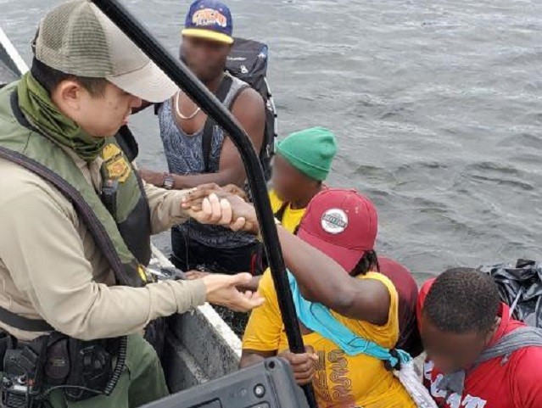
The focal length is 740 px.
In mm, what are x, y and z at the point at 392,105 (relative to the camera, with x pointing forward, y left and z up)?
(10219, -1679, 1362)

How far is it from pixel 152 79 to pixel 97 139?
0.30 meters

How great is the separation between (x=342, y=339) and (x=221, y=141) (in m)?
1.74

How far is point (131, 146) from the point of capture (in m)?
3.14

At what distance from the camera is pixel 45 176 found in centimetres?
224

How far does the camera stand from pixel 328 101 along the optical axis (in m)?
10.4

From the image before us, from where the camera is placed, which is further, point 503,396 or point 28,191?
point 503,396

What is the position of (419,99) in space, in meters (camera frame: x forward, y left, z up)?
(10.33, -2.08, 1.46)

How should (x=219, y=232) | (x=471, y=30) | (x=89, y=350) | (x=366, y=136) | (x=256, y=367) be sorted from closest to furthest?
(x=256, y=367), (x=89, y=350), (x=219, y=232), (x=366, y=136), (x=471, y=30)

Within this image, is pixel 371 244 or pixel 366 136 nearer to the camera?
pixel 371 244

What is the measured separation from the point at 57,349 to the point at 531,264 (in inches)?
99.0

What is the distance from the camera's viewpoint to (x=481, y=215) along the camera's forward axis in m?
7.73

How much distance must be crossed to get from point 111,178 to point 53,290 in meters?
0.64

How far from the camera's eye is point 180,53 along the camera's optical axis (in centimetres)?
445

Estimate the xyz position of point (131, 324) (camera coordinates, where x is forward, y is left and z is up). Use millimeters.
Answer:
(2342, 441, -382)

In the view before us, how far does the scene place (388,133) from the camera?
9523mm

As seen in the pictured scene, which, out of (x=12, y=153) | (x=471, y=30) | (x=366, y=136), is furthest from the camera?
(x=471, y=30)

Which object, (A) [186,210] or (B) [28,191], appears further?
(A) [186,210]

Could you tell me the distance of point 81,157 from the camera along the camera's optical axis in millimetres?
2455

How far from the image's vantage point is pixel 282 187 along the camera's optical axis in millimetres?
4016

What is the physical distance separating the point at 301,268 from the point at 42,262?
0.95m

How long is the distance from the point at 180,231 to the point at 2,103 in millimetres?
2463

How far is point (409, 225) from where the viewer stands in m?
7.63
